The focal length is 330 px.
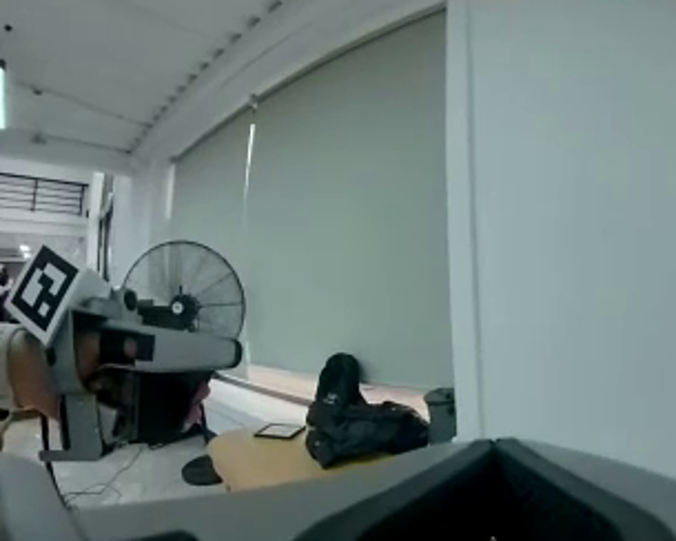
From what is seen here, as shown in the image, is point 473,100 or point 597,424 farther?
point 473,100

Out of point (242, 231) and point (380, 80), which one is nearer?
point (380, 80)

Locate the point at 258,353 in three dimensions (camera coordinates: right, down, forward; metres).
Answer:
(-0.538, 0.532, 2.321)

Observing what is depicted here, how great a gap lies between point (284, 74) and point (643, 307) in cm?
234.8

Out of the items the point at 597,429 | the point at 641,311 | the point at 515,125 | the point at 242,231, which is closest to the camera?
the point at 641,311

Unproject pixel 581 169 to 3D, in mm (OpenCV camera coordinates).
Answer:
(681, -317, 778)

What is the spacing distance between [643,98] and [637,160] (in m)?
0.204

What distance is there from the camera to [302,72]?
205.5cm

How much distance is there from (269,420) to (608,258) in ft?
6.258

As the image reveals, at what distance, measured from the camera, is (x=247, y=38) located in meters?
2.089

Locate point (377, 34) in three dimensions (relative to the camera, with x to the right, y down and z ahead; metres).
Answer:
(0.113, -1.244, 1.627)

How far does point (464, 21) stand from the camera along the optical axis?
1093mm

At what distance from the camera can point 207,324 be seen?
2.127 metres

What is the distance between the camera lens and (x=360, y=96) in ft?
5.591

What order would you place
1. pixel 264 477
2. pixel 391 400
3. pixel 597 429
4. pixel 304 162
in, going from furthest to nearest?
pixel 304 162
pixel 391 400
pixel 264 477
pixel 597 429

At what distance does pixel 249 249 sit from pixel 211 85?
1241 millimetres

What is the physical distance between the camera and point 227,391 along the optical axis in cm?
263.9

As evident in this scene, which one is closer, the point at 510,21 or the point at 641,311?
the point at 641,311

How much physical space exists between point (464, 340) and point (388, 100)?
1.193m

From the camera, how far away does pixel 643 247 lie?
2.093 feet

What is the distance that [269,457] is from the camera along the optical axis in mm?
1305

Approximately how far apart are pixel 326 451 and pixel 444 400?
1.595 feet

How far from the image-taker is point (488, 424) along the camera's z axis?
99.7 centimetres
